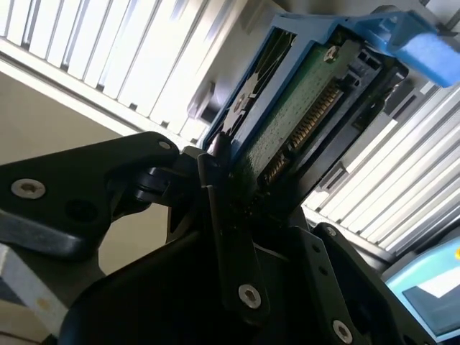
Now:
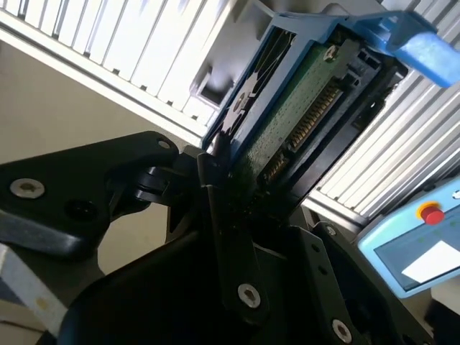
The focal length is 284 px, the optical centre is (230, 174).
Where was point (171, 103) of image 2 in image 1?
[166, 125]
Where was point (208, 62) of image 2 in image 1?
[209, 78]
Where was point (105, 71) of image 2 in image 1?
[87, 88]
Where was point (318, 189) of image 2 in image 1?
[339, 222]
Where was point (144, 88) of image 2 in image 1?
[134, 107]
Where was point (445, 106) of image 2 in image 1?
out of view
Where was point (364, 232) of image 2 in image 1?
[392, 271]
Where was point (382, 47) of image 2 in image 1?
moved
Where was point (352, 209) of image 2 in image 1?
[376, 244]
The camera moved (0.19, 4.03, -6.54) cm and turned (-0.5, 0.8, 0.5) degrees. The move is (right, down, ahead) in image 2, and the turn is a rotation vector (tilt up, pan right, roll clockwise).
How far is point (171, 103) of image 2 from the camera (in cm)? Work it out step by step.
Same point in image 1: (166, 125)
Lens distortion: small
Corrected for the turn = (166, 125) rotated by (0.5, -0.8, -0.5) degrees = (161, 123)
Disparity in y = 123 - 103 = 20 px
Pixels from centre = 123 - 174 = -51 px
Depth = (focal length * move down - pixels from centre * move ahead) / disparity = (284 * 4.03 - (-51) * (-6.54)) / 20 = (1144.52 - 333.54) / 20 = 810.98 / 20 = 40.5 cm
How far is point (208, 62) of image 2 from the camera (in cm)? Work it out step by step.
Same point in image 1: (209, 78)
Lens distortion: small
Corrected for the turn = (209, 78) rotated by (0.5, -0.8, -0.5) degrees = (204, 75)
Disparity in y = 75 - 62 = 13 px
Pixels from centre = 75 - 174 = -99 px
Depth = (focal length * move down - pixels from centre * move ahead) / disparity = (284 * 4.03 - (-99) * (-6.54)) / 13 = (1144.52 - 647.46) / 13 = 497.06 / 13 = 38.2 cm
